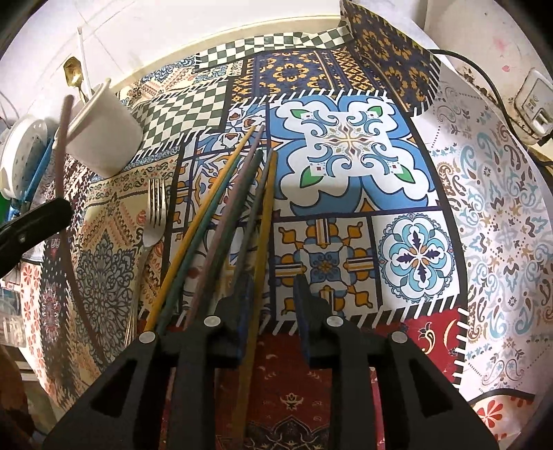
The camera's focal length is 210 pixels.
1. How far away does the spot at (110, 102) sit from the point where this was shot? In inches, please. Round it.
6 inches
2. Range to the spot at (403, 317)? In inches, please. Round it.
4 inches
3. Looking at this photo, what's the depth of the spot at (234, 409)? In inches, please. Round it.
4 inches
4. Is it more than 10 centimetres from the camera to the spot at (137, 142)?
yes
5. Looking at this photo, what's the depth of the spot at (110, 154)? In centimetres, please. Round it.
18 centimetres
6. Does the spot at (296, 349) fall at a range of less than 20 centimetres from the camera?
yes
